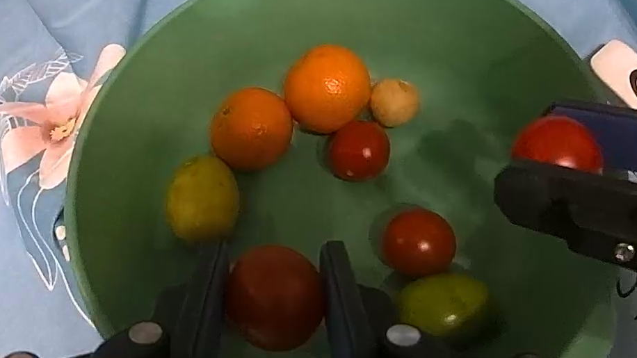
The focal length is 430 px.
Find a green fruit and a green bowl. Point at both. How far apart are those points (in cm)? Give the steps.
Green fruit: pixel (202, 198), depth ~ 18.5 cm
Green bowl: pixel (484, 63), depth ~ 18.7 cm
Difference across the image ~ 14.7 cm
Depth difference = 18.7 - 18.5 = 0.2 cm
Total distance = sqrt(difference across the image**2 + depth difference**2) = sqrt(14.7**2 + 0.2**2) = 14.7 cm
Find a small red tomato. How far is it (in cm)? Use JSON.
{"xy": [418, 239], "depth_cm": 16.0}
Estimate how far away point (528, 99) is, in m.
0.168
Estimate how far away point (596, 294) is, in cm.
9.4
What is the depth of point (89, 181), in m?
0.150
